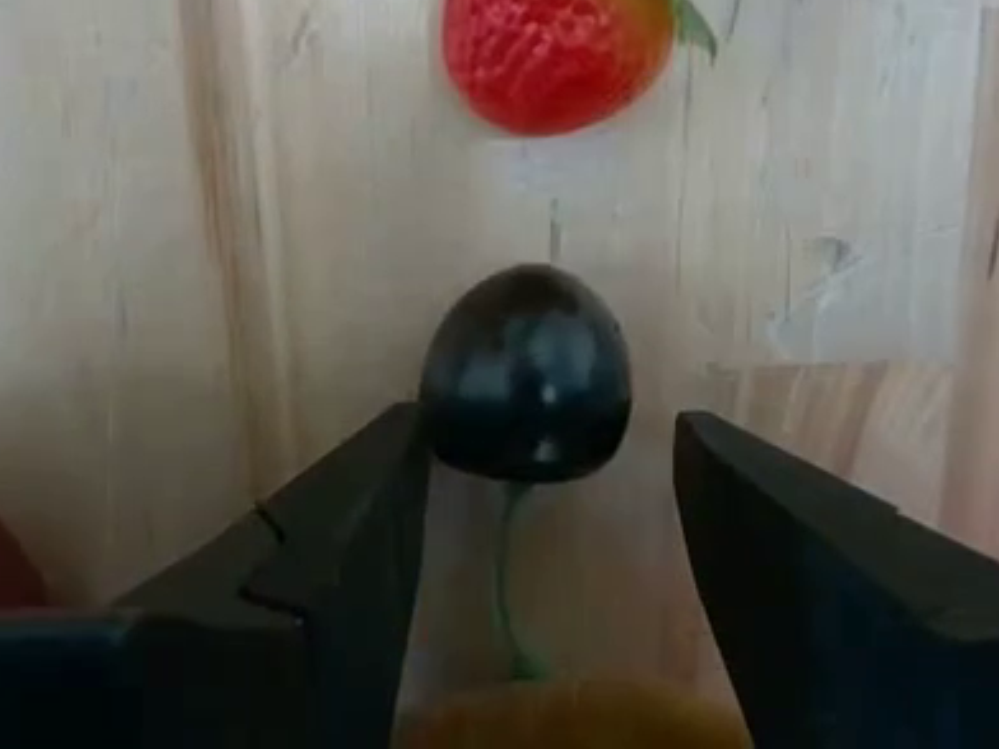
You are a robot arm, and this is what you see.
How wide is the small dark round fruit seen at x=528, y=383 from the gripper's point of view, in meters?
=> 0.024 meters.
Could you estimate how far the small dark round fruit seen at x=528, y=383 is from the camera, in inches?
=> 3.6 inches.
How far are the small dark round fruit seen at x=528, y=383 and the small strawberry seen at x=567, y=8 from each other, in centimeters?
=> 4.2 centimeters.
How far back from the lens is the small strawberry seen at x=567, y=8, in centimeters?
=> 9.1 centimeters.
